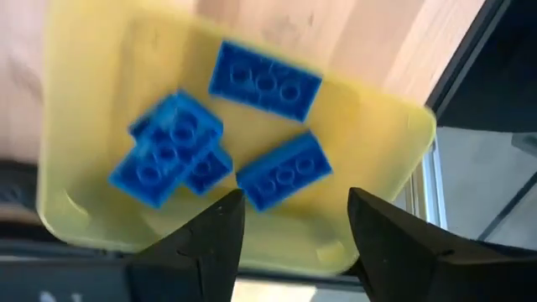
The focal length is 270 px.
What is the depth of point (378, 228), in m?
0.079
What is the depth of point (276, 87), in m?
0.159
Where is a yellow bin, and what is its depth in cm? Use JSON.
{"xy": [369, 126], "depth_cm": 22.6}
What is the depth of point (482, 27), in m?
0.201
